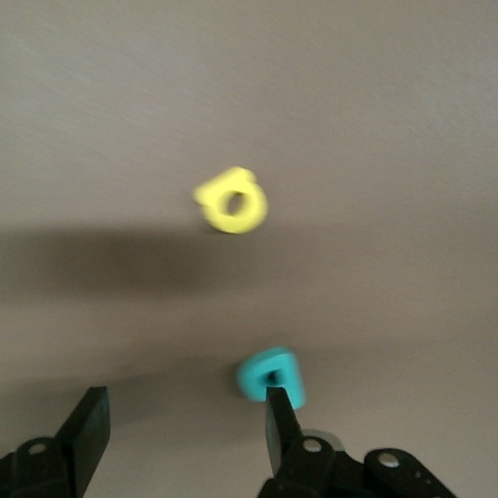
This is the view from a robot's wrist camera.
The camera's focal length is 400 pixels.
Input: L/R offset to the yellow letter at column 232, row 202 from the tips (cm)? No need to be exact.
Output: 2 cm right
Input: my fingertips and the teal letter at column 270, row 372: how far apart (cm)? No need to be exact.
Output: 5 cm
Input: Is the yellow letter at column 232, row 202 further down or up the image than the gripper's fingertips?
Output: up
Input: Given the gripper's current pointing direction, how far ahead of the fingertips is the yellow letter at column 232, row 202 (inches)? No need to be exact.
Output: 1 in
